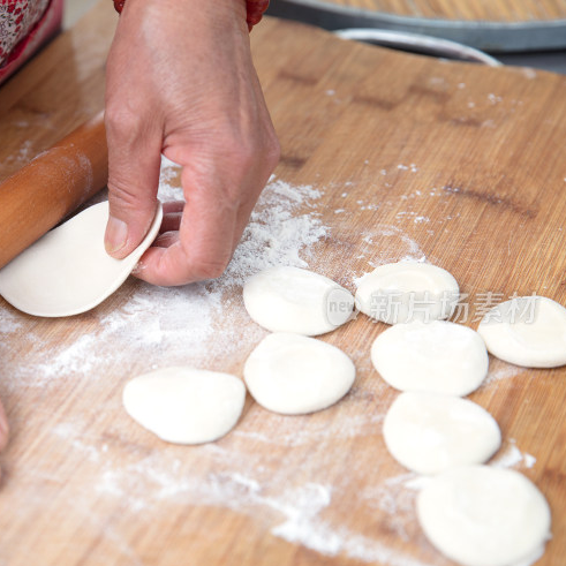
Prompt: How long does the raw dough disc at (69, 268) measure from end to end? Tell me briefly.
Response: Physically, the raw dough disc at (69, 268) is about 7.8 cm in length.

